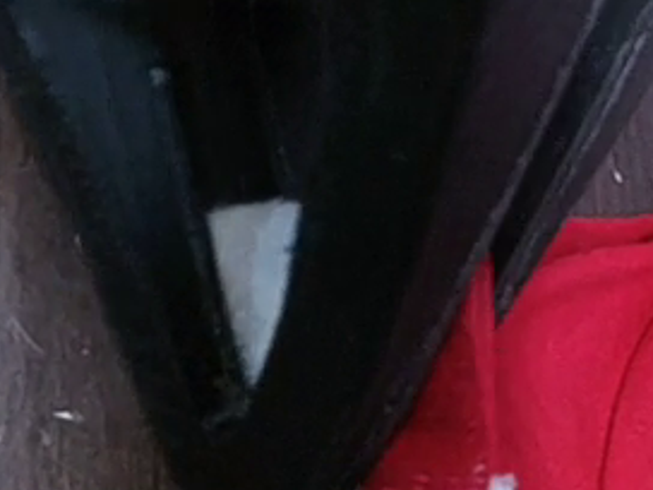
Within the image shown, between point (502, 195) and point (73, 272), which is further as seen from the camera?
point (73, 272)

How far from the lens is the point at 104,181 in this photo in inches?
2.81

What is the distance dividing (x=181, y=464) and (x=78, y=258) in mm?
35

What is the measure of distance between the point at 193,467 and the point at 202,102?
0.120 feet

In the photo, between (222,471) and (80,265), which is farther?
(80,265)

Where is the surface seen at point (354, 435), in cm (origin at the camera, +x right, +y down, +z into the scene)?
(0.2, 1.7, 7.1)

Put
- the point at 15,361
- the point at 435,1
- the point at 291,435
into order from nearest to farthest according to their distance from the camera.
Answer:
the point at 435,1, the point at 291,435, the point at 15,361

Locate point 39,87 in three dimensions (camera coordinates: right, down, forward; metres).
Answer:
(-0.025, -0.014, 0.068)

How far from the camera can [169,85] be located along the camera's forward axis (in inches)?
2.91

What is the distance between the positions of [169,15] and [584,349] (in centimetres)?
7.7

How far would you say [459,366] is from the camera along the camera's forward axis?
0.250 feet

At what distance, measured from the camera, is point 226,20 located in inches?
2.99

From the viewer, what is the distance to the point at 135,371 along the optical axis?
0.079m

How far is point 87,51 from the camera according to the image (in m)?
0.070

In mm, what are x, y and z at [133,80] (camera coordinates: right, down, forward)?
(-18, -15, 72)

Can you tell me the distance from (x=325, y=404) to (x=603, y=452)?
0.060 meters

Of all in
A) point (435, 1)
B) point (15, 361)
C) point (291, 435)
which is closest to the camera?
point (435, 1)

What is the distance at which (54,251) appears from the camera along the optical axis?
4.03 inches

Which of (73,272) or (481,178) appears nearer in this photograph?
(481,178)

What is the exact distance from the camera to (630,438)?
11.4 centimetres

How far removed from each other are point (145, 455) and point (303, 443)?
0.114 ft

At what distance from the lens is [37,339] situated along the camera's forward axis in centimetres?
9.9

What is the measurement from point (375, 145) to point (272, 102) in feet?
0.089
